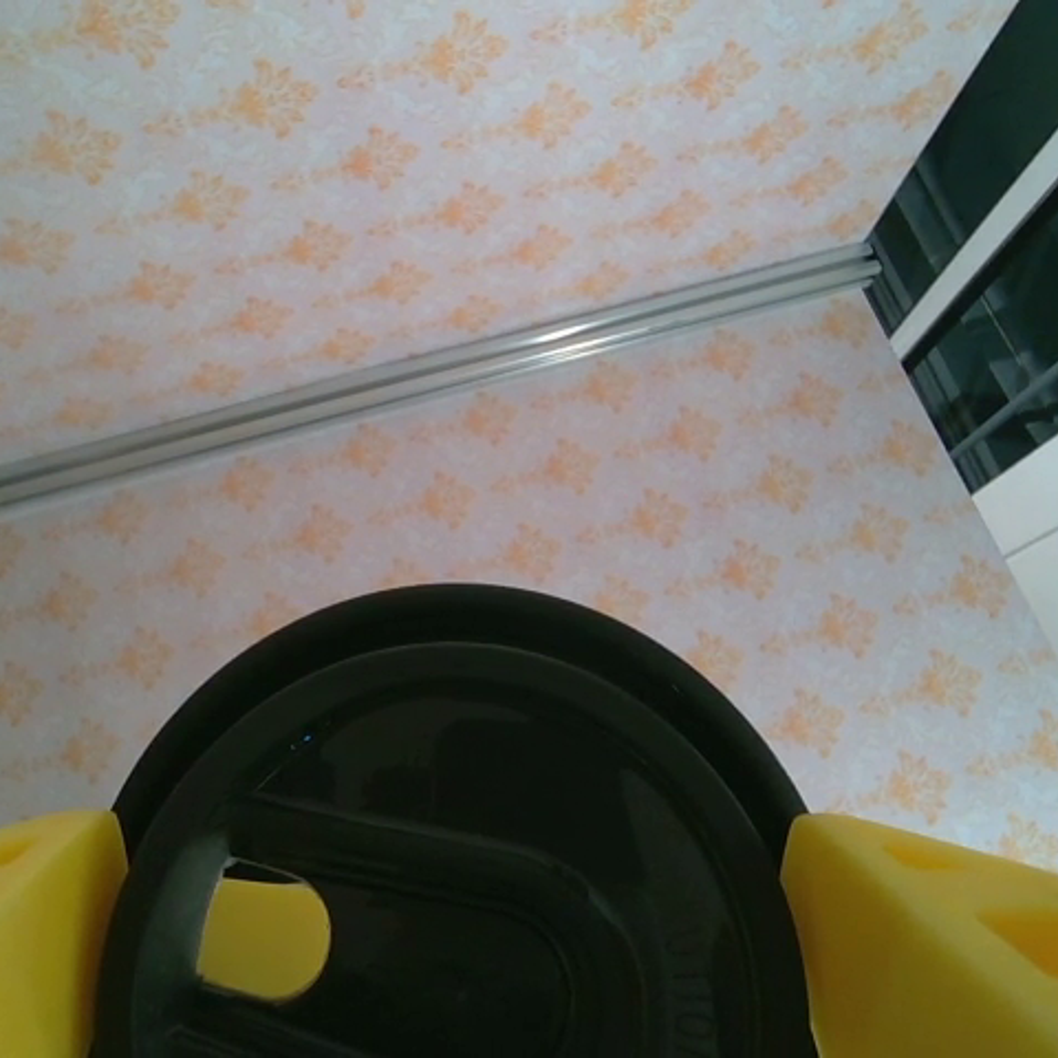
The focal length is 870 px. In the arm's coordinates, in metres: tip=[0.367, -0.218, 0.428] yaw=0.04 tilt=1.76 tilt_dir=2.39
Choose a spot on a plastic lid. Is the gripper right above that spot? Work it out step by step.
Plastic lid: at (532, 816)
Where the gripper would land: (452, 851)
Offset right in the picture ≈ -0.001 m
Offset up in the picture ≈ 0.000 m
Picture right, in the arm's axes = (cos(yaw), sin(yaw)) = (cos(0.04), sin(0.04)) = (0.999, 0.040)
Picture up, in the arm's axes = (-sin(yaw), cos(yaw)) = (-0.040, 0.999)
Move = offset right × picture right + offset up × picture up = -0.001 × (0.999, 0.040) + 0.000 × (-0.040, 0.999) = (-0.001, 0.000) m
Goal = tip + move = (0.367, -0.218) + (-0.001, 0.000) = (0.366, -0.218) m
Distance to move = √((-0.001)² + 0.000²) = 0.001 m
Lined up (within 0.02 m)? 0.001 < 0.02, so yes
